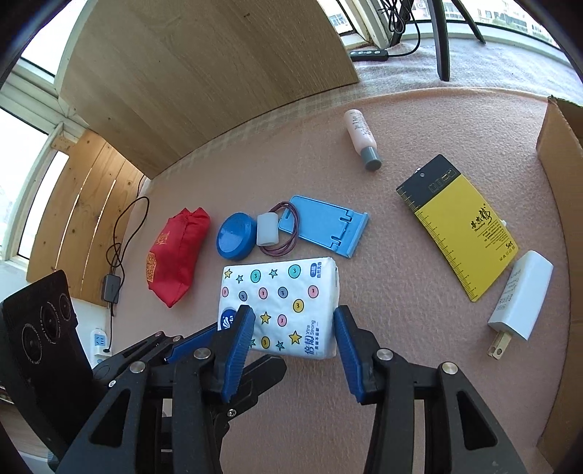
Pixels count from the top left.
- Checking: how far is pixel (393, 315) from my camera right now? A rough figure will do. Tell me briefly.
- The camera sees pixel (393, 315) at a depth of 14 centimeters.
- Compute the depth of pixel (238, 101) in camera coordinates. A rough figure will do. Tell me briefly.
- Measured from the camera, pixel (238, 101) is 28 centimeters away.
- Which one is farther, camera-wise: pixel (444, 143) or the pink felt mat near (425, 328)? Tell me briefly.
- As for pixel (444, 143) and the pink felt mat near (425, 328), the farther away is pixel (444, 143).
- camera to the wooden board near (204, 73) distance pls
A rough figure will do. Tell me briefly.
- From the viewpoint of this photo, the wooden board near (204, 73) is 24 centimeters away.
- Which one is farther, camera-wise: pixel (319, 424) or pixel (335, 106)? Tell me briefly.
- Of pixel (319, 424) and pixel (335, 106), the one farther from the camera is pixel (335, 106).
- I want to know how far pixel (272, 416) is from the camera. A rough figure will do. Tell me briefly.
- The estimated depth of pixel (272, 416) from the camera is 16 centimeters.
